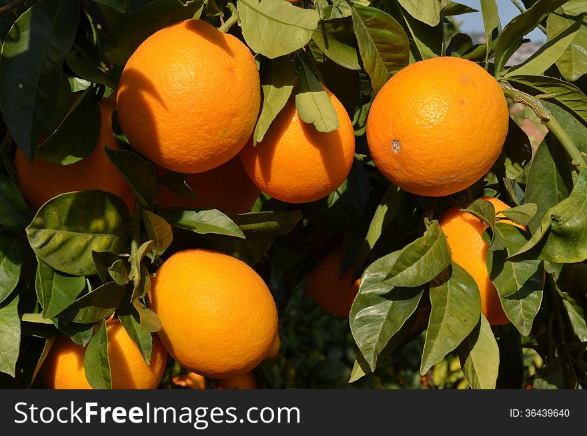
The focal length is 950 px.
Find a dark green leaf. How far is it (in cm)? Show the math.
Position in the image: (451, 316)
Endpoints: (424, 373), (467, 273)
Apparent span = √((467 - 424)² + (373 - 273)²) = 109 px
Actual span ≈ 6.3 cm
Distance from the camera = focal length · actual span / apparent span = 950 · 6.3 / 109 = 54.9 cm
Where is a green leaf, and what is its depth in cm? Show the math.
Position in the image: (379, 309)
Endpoints: (366, 361), (395, 252)
Apparent span = √((395 - 366)² + (361 - 252)²) = 113 px
Actual span ≈ 6.6 cm
Distance from the camera = focal length · actual span / apparent span = 950 · 6.6 / 113 = 55.5 cm
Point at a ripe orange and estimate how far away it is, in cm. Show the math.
Position in the image: (189, 97)
Endpoints: (169, 169), (209, 25)
Apparent span = √((209 - 169)² + (169 - 25)²) = 149 px
Actual span ≈ 8.1 cm
Distance from the camera = focal length · actual span / apparent span = 950 · 8.1 / 149 = 51.6 cm
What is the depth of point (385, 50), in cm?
57.3
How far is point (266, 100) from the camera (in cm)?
54.3
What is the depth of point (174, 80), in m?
0.510
